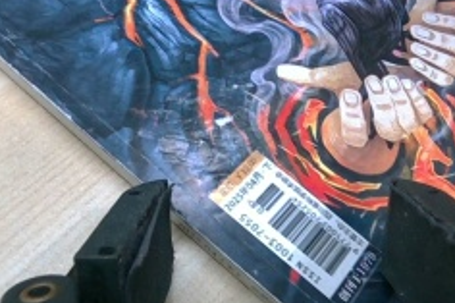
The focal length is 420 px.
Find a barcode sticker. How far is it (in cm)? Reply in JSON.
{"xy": [278, 213], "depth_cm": 10.4}
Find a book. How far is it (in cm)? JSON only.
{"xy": [209, 60], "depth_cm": 12.3}
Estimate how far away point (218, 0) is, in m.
0.143
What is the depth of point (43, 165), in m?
0.126
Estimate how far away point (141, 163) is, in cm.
10.1
